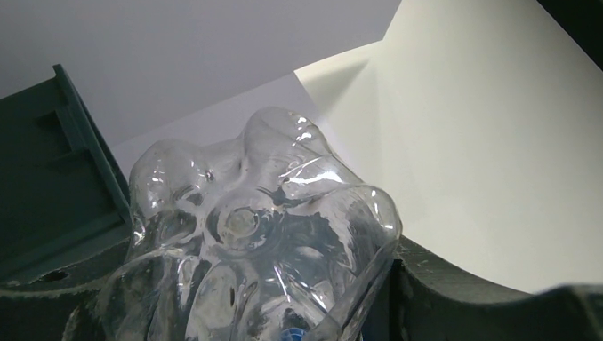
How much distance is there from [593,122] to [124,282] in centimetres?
149.8

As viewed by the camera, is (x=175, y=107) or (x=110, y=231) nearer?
(x=110, y=231)

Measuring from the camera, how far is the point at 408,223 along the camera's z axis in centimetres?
98.4

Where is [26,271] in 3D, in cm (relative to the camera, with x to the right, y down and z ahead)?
(-32.1, 11.8, 43.9)

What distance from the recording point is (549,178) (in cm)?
111.2

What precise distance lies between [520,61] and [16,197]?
4.548ft

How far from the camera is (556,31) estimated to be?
1346mm

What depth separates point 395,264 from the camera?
0.090 metres

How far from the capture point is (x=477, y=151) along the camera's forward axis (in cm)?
110.3

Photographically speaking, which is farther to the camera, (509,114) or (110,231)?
(509,114)

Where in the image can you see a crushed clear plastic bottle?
(256,232)

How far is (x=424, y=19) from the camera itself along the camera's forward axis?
1244 mm

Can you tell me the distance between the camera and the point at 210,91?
930 millimetres

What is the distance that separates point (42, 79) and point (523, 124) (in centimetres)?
123.4

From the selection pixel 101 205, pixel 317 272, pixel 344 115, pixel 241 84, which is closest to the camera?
pixel 317 272

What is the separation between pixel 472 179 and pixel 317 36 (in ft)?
1.886

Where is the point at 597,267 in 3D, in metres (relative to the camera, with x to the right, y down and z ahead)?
(0.792, 0.260, 1.037)

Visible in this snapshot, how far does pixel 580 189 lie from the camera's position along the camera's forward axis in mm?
1115
